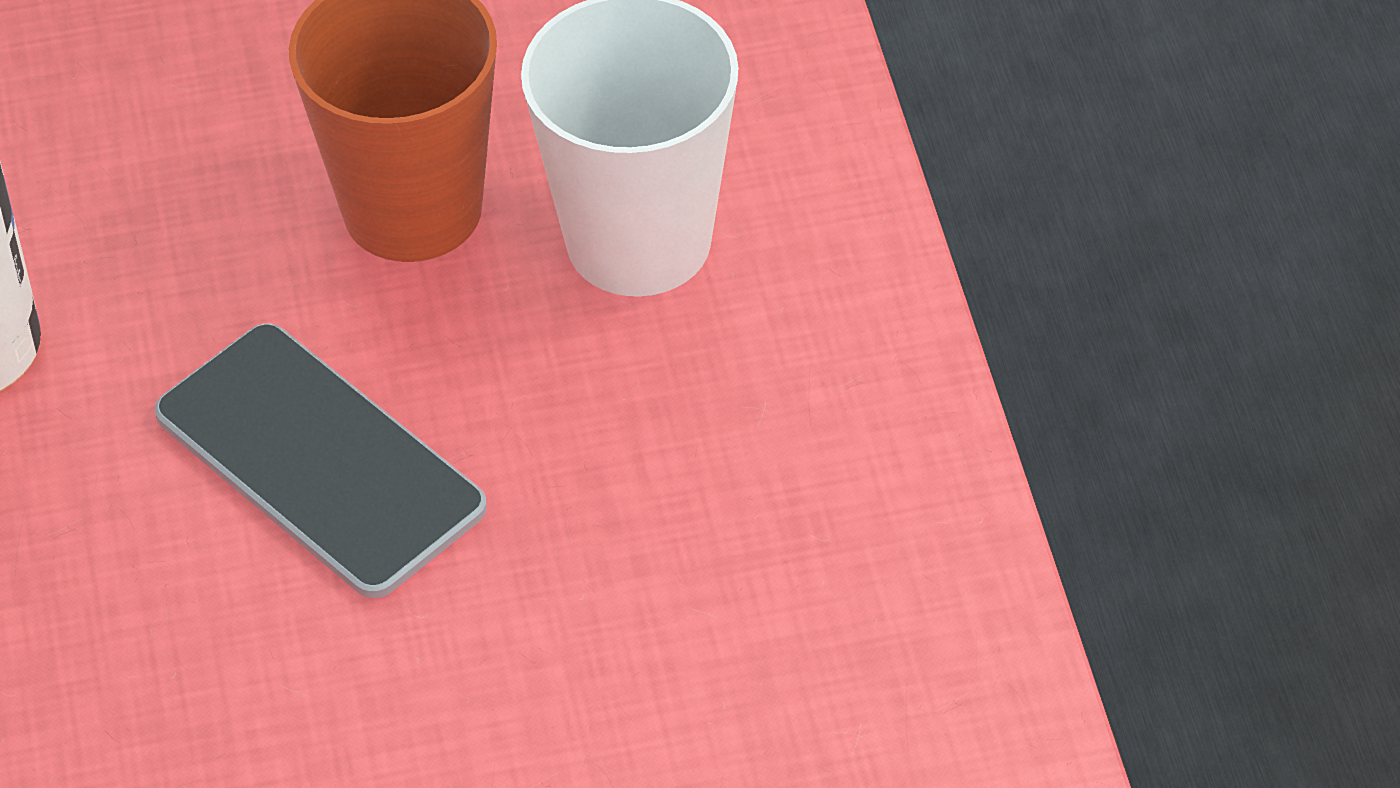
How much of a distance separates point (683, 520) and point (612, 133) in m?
0.190

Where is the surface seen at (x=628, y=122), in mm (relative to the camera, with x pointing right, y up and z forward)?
(-31, 118, 1736)

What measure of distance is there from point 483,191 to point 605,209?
97 millimetres

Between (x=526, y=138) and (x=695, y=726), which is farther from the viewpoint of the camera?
(x=526, y=138)

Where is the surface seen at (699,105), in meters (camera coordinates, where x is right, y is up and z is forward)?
(0.000, 0.124, 1.712)

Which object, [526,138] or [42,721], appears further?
[526,138]

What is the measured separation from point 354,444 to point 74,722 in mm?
170

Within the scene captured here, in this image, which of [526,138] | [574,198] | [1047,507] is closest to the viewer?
[574,198]

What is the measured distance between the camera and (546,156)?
65.79 inches

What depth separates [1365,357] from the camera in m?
2.892

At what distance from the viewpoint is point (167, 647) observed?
63.77 inches

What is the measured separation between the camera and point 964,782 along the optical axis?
5.155 ft

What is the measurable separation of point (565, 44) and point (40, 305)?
0.847ft

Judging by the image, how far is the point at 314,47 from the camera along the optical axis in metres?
1.702

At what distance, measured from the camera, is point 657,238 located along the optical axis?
1691 millimetres

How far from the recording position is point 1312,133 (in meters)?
3.026

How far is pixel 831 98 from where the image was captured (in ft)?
5.896
